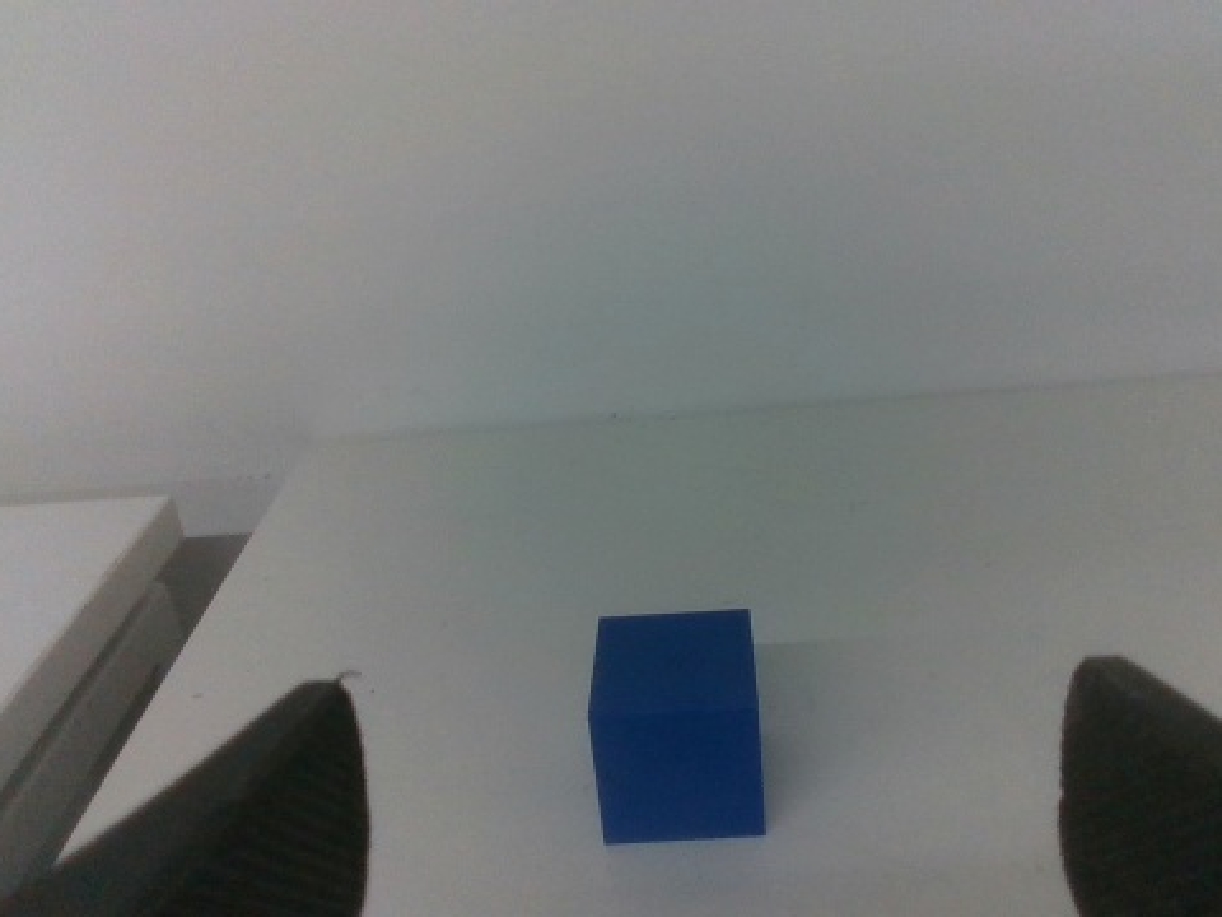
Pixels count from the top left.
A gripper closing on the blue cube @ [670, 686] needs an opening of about 4.8 cm.
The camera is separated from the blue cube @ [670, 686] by 34.6 cm.
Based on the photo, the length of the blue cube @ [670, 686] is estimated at 7.0 cm.
